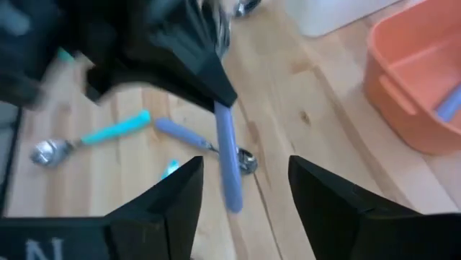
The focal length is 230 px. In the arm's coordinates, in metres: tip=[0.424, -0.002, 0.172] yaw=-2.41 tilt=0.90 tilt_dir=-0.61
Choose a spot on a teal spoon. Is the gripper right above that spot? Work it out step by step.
Teal spoon: at (101, 136)
Going straight down, the gripper lands at: (282, 219)
Gap right in the picture ≈ -0.249 m
Gap up in the picture ≈ 0.120 m
Picture right, in the arm's axes = (cos(yaw), sin(yaw)) = (cos(-2.41), sin(-2.41)) = (-0.744, -0.668)
Picture up, in the arm's axes = (-sin(yaw), cos(yaw)) = (0.668, -0.744)
Move = gap right * picture right + gap up * picture up = -0.249 * (-0.744, -0.668) + 0.120 * (0.668, -0.744) = (0.265, 0.077) m
Goal = tip + move = (0.424, -0.002) + (0.265, 0.077) = (0.689, 0.075) m
Distance to move = sqrt(0.265^2 + 0.077^2) = 0.276 m
Lined up (within 0.02 m)? 0.276 >= 0.02, so no
